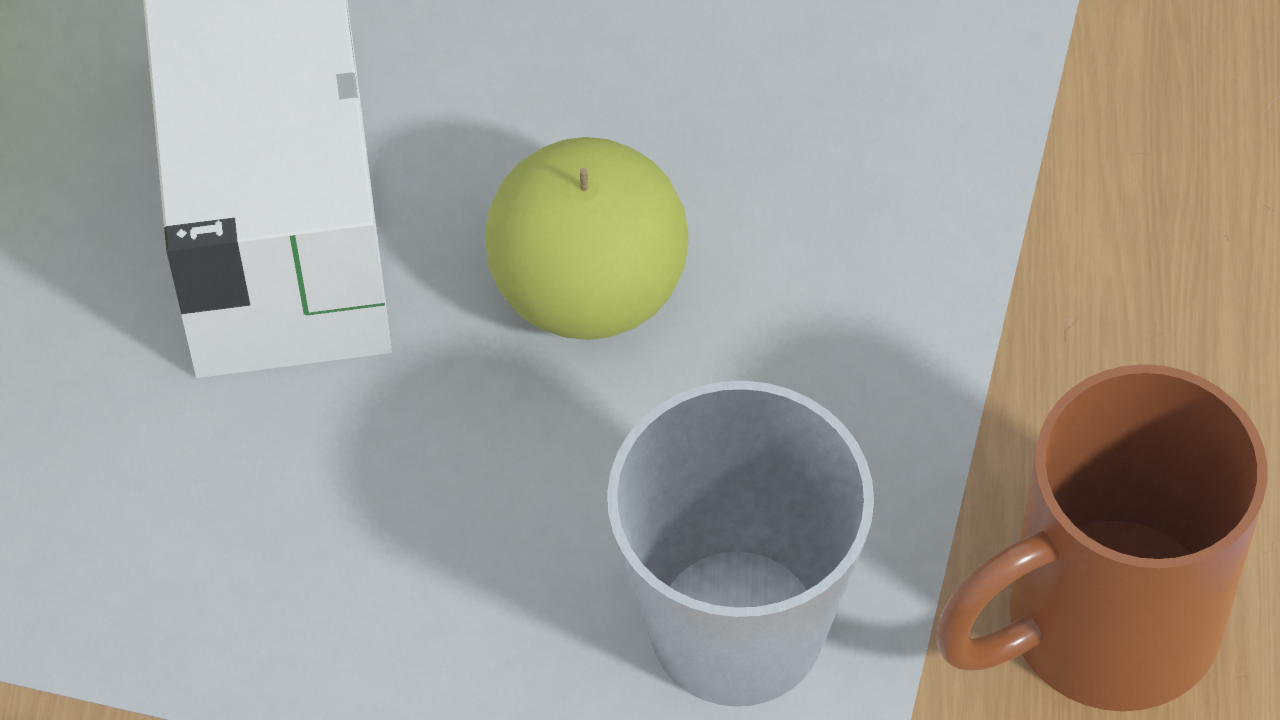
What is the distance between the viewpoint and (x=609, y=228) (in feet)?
3.854

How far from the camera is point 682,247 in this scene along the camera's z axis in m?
1.195

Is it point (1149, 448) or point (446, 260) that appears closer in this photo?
point (1149, 448)

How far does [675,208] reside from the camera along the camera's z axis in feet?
3.914

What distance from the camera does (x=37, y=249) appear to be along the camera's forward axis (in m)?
1.243

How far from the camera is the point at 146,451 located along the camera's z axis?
1203mm

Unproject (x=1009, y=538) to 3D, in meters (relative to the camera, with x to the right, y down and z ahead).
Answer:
(0.120, 0.058, 1.184)

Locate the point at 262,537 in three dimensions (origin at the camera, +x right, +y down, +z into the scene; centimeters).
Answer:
(-12.3, 5.8, 118.7)

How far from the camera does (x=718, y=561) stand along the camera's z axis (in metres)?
1.176

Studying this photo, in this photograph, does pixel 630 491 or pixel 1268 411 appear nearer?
pixel 630 491

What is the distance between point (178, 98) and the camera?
1.174 meters

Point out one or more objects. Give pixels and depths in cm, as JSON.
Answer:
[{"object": "box", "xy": [265, 182], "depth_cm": 115.7}]

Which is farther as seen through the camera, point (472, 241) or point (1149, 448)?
point (472, 241)

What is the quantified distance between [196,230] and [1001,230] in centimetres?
27.9

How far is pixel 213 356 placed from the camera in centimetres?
120.5

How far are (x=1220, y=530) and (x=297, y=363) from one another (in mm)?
310

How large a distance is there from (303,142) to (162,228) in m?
0.102

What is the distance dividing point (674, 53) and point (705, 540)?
0.199m
